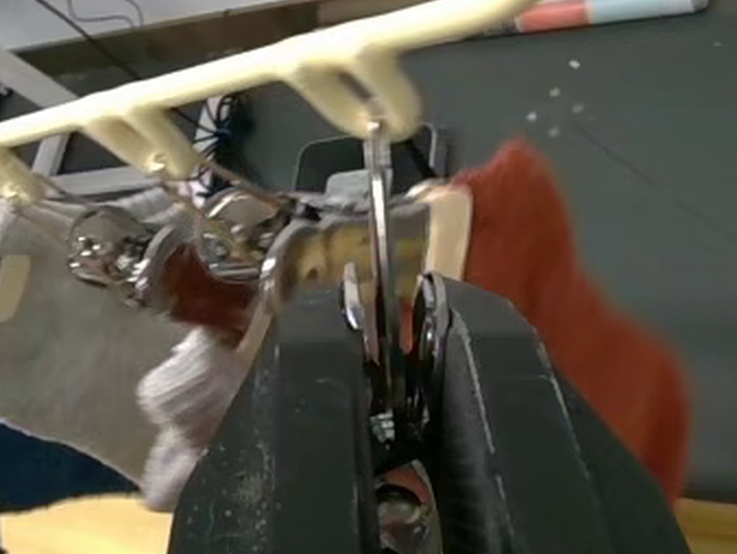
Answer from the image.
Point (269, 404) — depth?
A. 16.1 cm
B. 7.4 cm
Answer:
B
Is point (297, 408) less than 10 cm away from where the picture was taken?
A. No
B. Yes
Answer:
B
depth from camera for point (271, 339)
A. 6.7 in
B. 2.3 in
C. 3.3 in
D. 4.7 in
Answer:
C
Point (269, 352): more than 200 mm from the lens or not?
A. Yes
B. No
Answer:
B
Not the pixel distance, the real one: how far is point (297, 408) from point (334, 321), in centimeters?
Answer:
1.5 cm
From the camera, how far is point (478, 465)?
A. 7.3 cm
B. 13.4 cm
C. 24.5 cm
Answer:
A
